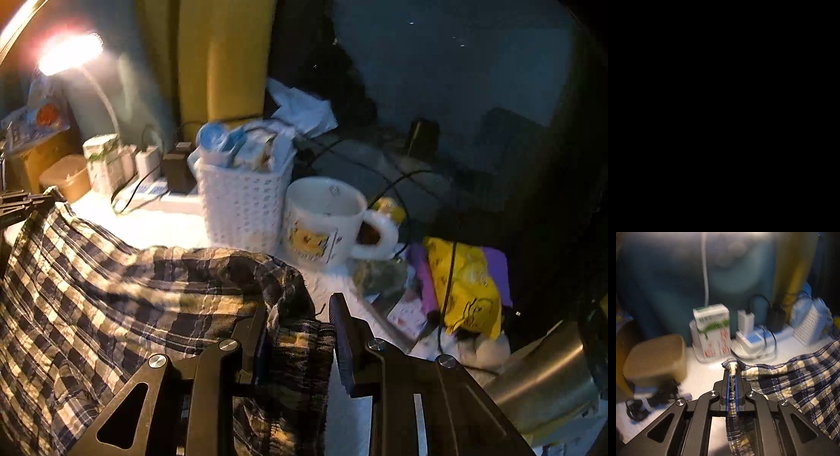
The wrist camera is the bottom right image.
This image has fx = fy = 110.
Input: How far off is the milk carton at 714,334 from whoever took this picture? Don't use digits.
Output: Twenty-one centimetres
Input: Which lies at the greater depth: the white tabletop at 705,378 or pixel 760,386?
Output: The white tabletop at 705,378
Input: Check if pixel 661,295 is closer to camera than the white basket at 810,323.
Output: Yes
